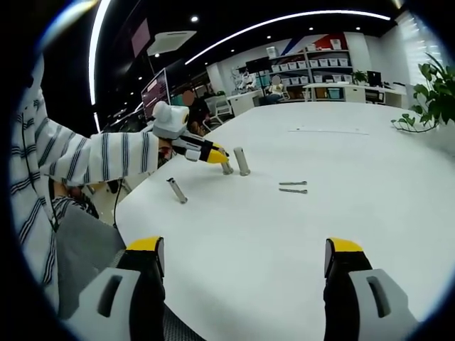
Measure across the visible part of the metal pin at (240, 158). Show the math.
Actual span ≈ 6.7 cm
Edges: (237, 147), (246, 175)
Span in pixels = √((246 - 237)² + (175 - 147)²) = 29 px
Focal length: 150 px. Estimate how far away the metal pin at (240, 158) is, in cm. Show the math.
Depth = focal length · actual span / span in pixels = 150 · 6.7 / 29 = 34.7 cm
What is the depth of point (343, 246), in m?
0.100
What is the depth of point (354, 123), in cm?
42.4
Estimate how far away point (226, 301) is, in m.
0.129
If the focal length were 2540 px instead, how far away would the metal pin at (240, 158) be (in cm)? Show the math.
Depth = focal length · actual span / span in pixels = 2540 · 6.7 / 29 = 586.8 cm
